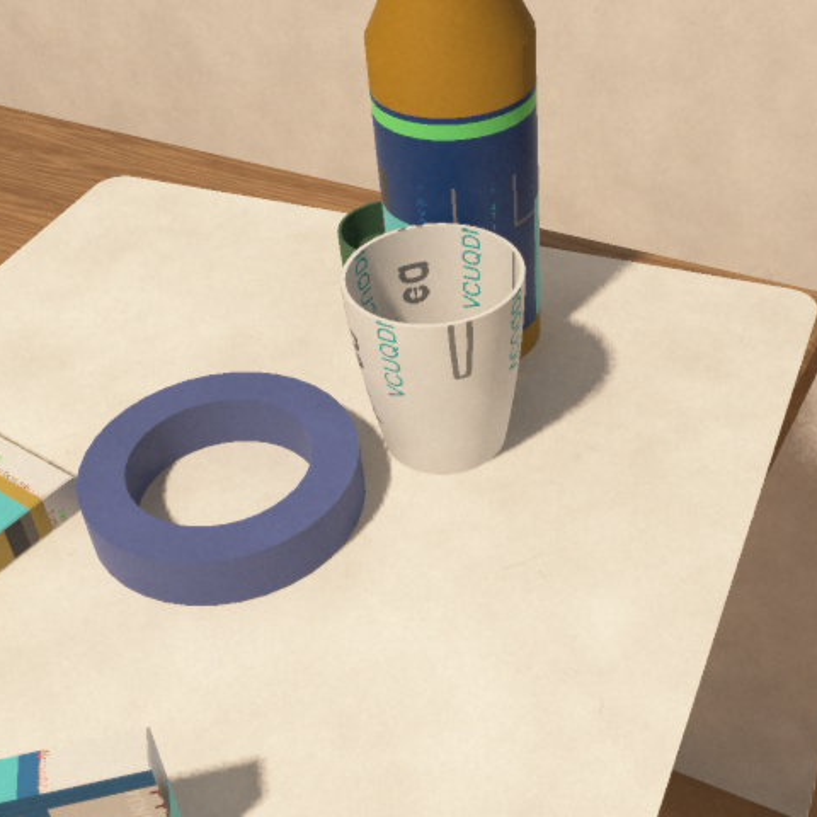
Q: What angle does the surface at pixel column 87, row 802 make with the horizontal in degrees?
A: 90 degrees
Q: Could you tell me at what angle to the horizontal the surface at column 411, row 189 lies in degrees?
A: 90 degrees
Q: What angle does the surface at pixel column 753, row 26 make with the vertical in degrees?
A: 0 degrees
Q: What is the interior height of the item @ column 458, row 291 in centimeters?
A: 7.6 centimetres
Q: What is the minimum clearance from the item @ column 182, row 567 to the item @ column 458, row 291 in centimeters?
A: 1.0 centimetres
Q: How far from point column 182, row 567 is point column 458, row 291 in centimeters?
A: 16.6 centimetres
